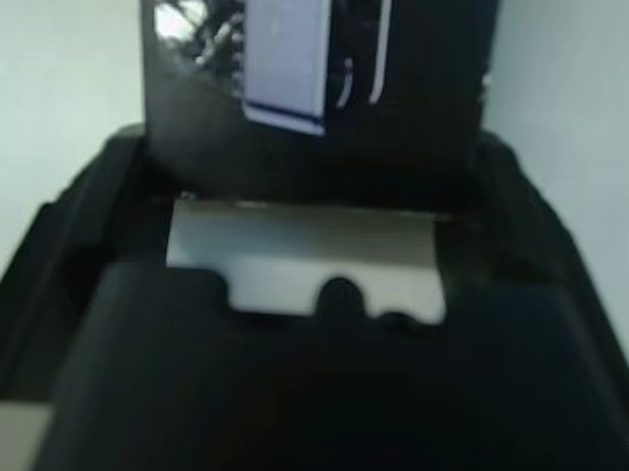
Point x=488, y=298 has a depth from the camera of 60 millimeters.
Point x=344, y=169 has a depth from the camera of 88 millimeters.
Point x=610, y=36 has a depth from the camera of 130 millimeters.
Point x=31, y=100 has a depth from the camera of 111 millimeters.
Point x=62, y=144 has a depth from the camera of 111 millimeters.
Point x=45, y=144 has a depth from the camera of 111 millimeters.
